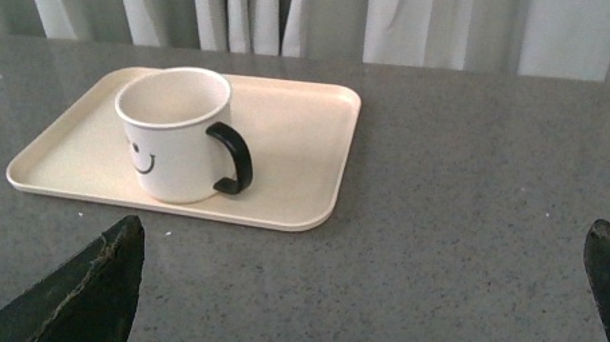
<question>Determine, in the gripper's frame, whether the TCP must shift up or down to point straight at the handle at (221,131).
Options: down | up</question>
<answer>down</answer>
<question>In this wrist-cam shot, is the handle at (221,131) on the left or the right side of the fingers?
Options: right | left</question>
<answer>left</answer>
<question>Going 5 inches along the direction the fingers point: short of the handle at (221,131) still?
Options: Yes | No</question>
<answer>Yes</answer>
